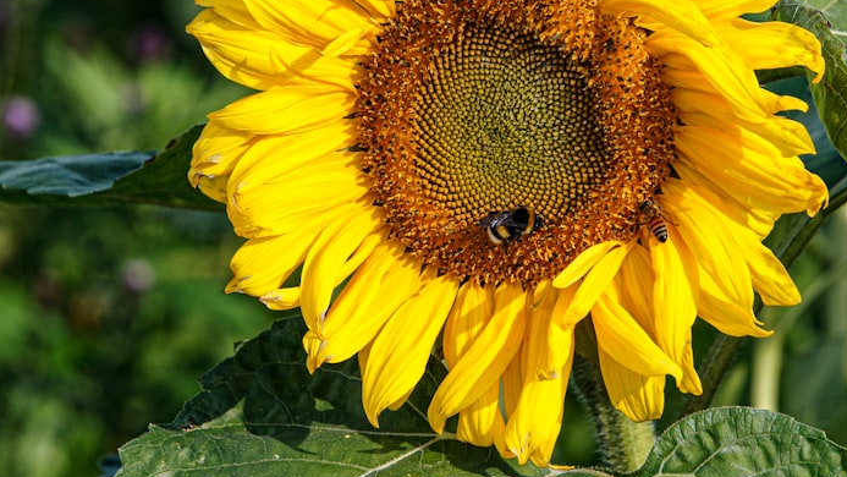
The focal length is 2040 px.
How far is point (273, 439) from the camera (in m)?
0.546
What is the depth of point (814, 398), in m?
0.800
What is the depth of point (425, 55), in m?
0.582
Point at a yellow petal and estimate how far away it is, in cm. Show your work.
Pixel: (540, 387)
Edge pixels: (529, 460), (553, 294)
Span in pixels = √((553 - 529)² + (460 - 294)²) = 168 px
True span ≈ 4.4 cm
Distance from the camera = focal length × true span / span in pixels = 2040 × 4.4 / 168 = 53.4 cm
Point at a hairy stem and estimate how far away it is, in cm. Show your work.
Pixel: (611, 421)
Edge pixels: (573, 358), (638, 466)
Span in pixels = √((638 - 573)² + (466 - 358)²) = 126 px
True span ≈ 3.4 cm
Distance from the camera = focal length × true span / span in pixels = 2040 × 3.4 / 126 = 55.0 cm
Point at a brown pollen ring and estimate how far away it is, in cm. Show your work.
Pixel: (510, 124)
Edge pixels: (358, 94), (674, 153)
Span in pixels = √((674 - 358)² + (153 - 94)²) = 321 px
True span ≈ 9.1 cm
Distance from the camera = focal length × true span / span in pixels = 2040 × 9.1 / 321 = 57.8 cm
